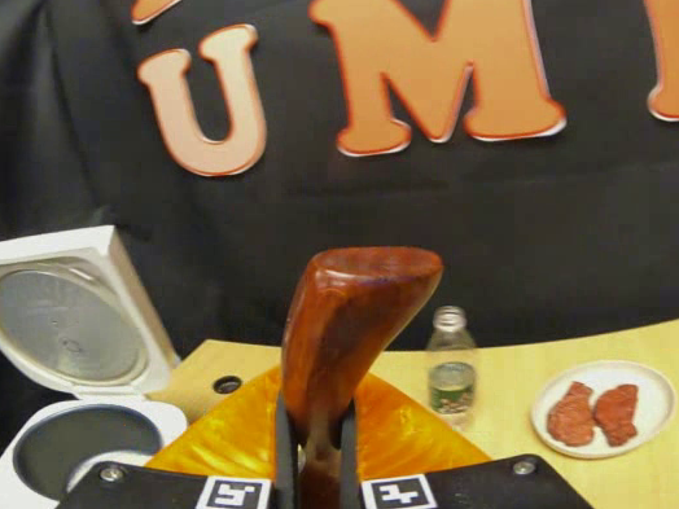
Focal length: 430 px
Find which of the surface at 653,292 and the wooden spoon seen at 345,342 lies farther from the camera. the surface at 653,292
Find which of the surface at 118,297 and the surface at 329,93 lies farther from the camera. the surface at 329,93
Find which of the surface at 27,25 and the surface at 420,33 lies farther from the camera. the surface at 27,25
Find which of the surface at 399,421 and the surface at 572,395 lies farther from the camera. the surface at 572,395
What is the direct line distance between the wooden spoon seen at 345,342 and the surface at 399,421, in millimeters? 44mm
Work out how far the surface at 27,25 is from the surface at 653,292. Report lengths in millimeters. 1677mm
